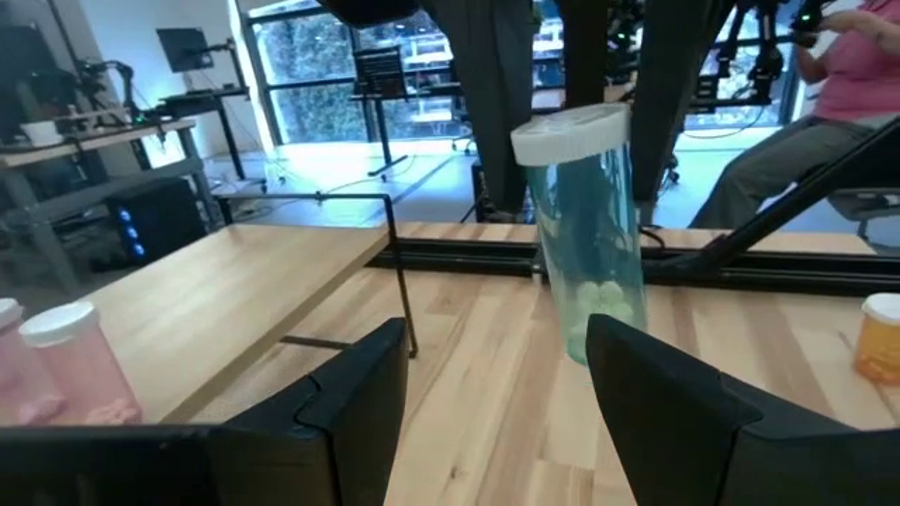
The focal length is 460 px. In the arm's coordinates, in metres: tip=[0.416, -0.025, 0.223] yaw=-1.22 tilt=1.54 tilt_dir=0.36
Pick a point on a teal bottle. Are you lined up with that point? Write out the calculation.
Teal bottle: pixel (588, 231)
Where the gripper would land if lowered straight down: below the picture
Offset right in the picture ≈ 0.022 m
Offset up in the picture ≈ 0.006 m
Picture right, in the arm's axes = (cos(yaw), sin(yaw)) = (cos(-1.22), sin(-1.22)) = (0.344, -0.939)
Picture up, in the arm's axes = (-sin(yaw), cos(yaw)) = (0.939, 0.344)
Move = offset right · picture right + offset up · picture up = 0.022 · (0.344, -0.939) + 0.006 · (0.939, 0.344) = (0.013, -0.019) m
Target = tip + move = (0.416, -0.025) + (0.013, -0.019) = (0.429, -0.044) m
Distance to move = √(0.013² + (-0.019)²) = 0.023 m
Lined up (within 0.02 m)? 0.023 ≥ 0.02, so no
